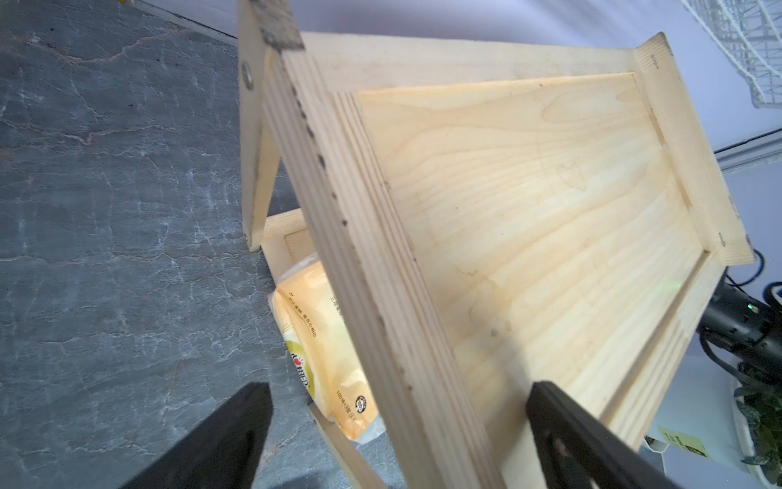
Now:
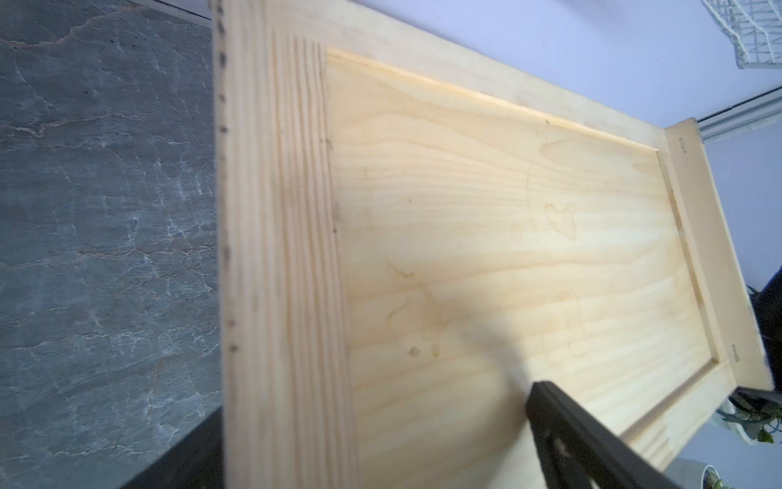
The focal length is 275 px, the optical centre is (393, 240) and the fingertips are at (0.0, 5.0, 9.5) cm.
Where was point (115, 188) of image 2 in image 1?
[150, 194]
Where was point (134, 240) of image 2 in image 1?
[163, 245]
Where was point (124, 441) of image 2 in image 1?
[139, 441]
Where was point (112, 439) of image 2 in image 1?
[128, 438]
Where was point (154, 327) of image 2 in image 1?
[175, 329]
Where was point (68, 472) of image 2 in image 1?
[85, 468]
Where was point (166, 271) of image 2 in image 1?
[190, 275]
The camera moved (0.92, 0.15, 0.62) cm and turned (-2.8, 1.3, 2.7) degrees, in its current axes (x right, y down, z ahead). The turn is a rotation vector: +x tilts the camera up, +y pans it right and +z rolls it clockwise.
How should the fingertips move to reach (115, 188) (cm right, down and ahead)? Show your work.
In image 1: (150, 194)
Lens distortion: small
Corrected for the turn = (150, 194) rotated by (2.8, -1.3, -2.7) degrees = (134, 191)
Disparity in x = 134 − 115 = 19 px
Pixels from centre = 134 − 393 = -259 px
Depth = (focal length × move right − pixels from centre × move ahead) ÷ disparity = (275 × 0.92 − (-259) × 0.62) ÷ 19 = (253 − (-160.58)) ÷ 19 = 413.58 ÷ 19 = 21.8 cm
Right of the camera ≈ -22.2 cm
Down from the camera ≈ -3.9 cm
From the fingertips = (right, down, depth) − fingertips = (-22.2, -3.9, 21.8) − (0.0, 5.0, 9.5) = (-22.2, -8.9, 12.3) cm
Between the fingers? no
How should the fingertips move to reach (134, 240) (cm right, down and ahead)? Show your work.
In image 1: (163, 245)
Lens distortion: small
Corrected for the turn = (163, 245) rotated by (2.8, -1.3, -2.7) degrees = (153, 243)
Disparity in x = 153 − 134 = 19 px
Pixels from centre = 153 − 393 = -240 px
Depth = (focal length × move right − pixels from centre × move ahead) ÷ disparity = (275 × 0.92 − (-240) × 0.62) ÷ 19 = (253 − (-148.8)) ÷ 19 = 401.8 ÷ 19 = 21.1 cm
Right of the camera = (x − centre x) × depth ÷ focal length = (134 − 393) × 21.1 ÷ 275 = -19.9 cm
Down from the camera = (y − centre y) × depth ÷ focal length = (240 − 240) × 21.1 ÷ 275 = 0.0 cm
From the fingertips = (right, down, depth) − fingertips = (-19.9, 0.0, 21.1) − (0.0, 5.0, 9.5) = (-19.9, -5.0, 11.6) cm
Between the fingers? no
